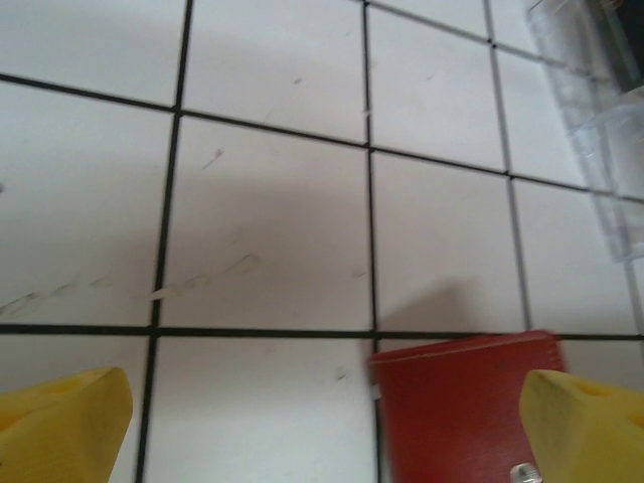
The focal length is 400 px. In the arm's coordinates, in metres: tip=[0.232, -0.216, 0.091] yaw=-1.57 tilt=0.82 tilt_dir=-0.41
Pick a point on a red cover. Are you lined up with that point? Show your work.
Red cover: at (448, 392)
Spot straight below the gripper: (247, 374)
Offset right in the image ≈ 0.077 m
Offset up in the image ≈ -0.008 m
Image right, in the arm's axes = (cos(yaw), sin(yaw)) = (cos(-1.57), sin(-1.57)) = (0.001, -1.000)
Image up, in the arm's axes = (-sin(yaw), cos(yaw)) = (1.000, 0.001)
Move = offset right · image right + offset up · image up = 0.077 · (0.001, -1.000) + (-0.008) · (1.000, 0.001) = (-0.008, -0.077) m
Goal = tip + move = (0.232, -0.216) + (-0.008, -0.077) = (0.224, -0.293) m
Length of the move = √((-0.008)² + (-0.077)²) = 0.077 m
Lined up (within 0.02 m)? 0.077 ≥ 0.02, so no
